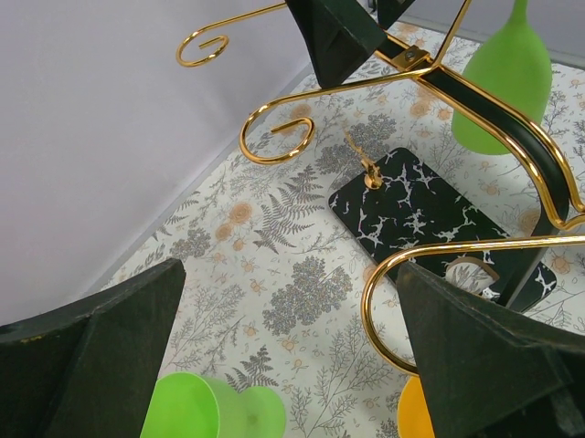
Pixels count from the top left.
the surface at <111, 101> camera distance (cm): 49
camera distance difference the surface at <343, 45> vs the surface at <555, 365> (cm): 16
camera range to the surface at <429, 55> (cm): 23
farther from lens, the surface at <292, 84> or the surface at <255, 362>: surface at <292, 84>
